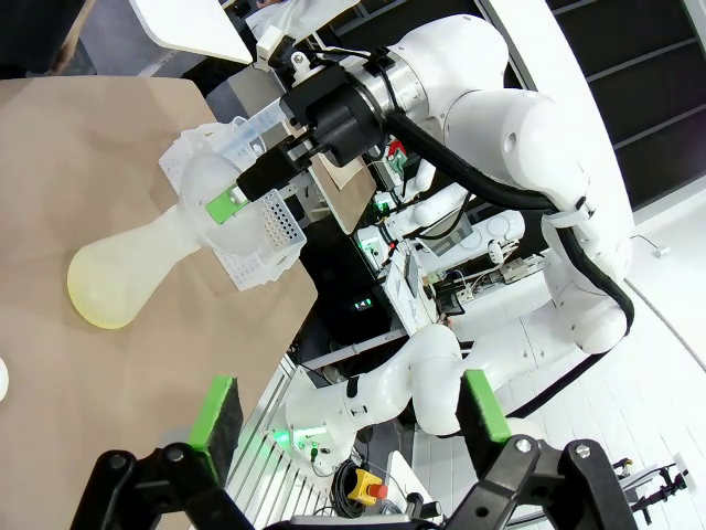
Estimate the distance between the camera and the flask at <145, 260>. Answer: That's 35.4 cm.
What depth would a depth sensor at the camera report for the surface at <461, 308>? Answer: Looks like 429.0 cm.
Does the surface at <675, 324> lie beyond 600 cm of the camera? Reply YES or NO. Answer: NO
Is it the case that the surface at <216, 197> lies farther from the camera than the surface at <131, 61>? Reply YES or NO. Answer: NO
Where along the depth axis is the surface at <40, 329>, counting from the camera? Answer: About 31.2 cm from the camera.
